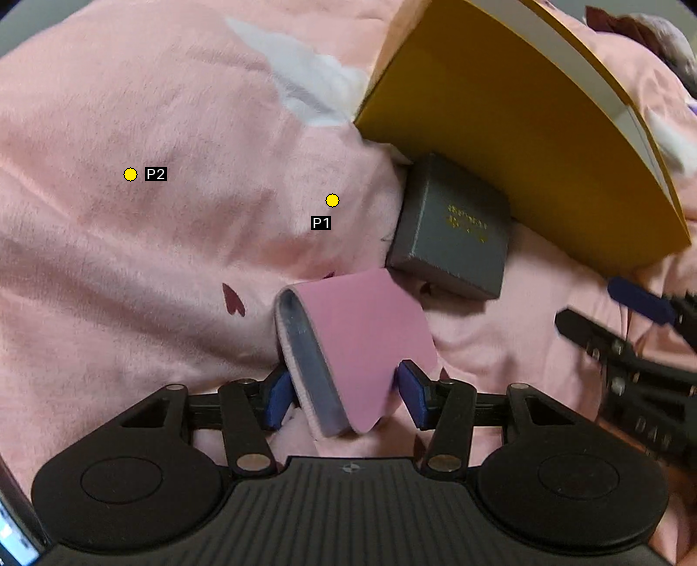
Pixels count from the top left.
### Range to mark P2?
Around 3.4 inches

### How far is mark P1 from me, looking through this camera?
Around 6.0 inches

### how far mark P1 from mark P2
Around 3.7 inches

